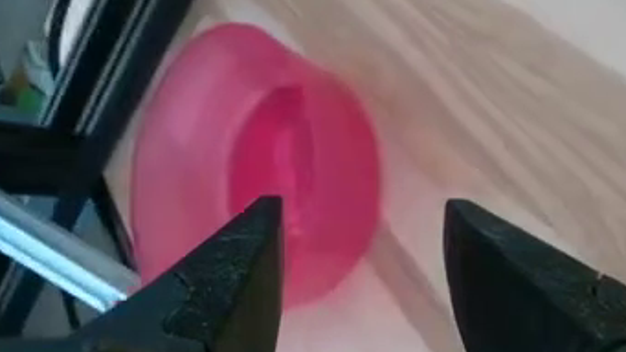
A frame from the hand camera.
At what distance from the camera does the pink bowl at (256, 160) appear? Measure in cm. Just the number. 26.0
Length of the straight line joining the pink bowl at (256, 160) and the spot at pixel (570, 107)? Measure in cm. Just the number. 13.4
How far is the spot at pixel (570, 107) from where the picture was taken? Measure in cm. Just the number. 17.0
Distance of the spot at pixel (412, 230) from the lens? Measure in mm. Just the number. 206
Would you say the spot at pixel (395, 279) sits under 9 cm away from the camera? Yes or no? no
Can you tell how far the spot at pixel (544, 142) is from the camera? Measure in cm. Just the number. 17.4
